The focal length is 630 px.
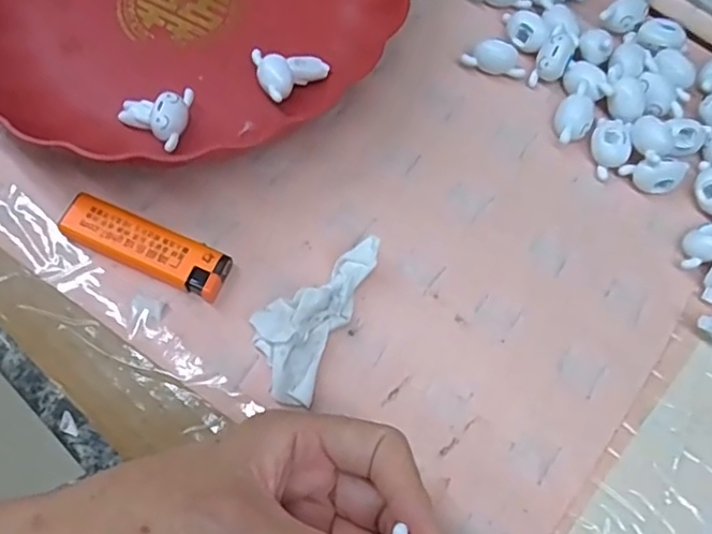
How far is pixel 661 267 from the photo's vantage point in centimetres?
31.6

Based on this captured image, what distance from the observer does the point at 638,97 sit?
331 mm

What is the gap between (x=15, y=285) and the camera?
0.29 m

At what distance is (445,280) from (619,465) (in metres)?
0.11

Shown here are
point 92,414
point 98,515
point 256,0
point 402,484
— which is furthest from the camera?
point 256,0

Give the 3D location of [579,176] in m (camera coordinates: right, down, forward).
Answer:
(0.115, -0.047, 0.331)

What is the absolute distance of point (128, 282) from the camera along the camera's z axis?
0.29m

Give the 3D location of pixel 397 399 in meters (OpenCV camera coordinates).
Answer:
(0.018, 0.059, 0.284)

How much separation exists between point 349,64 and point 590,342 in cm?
18.6

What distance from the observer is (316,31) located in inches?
13.68

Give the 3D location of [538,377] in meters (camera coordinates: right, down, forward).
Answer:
(0.083, 0.051, 0.293)

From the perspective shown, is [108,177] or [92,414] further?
[108,177]

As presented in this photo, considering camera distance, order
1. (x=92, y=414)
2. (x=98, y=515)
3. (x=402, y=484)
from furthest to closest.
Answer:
(x=92, y=414)
(x=402, y=484)
(x=98, y=515)

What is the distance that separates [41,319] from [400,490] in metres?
0.18

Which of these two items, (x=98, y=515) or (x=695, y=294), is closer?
(x=98, y=515)

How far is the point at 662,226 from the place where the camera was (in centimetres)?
32.2

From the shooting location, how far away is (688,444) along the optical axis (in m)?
0.29

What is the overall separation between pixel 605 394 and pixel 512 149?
13.0cm

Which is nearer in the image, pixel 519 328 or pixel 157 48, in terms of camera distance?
pixel 519 328

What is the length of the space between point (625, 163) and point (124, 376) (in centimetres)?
26.5

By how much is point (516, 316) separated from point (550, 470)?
2.74 inches

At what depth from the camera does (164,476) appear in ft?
0.69

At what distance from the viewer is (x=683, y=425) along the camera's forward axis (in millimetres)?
290
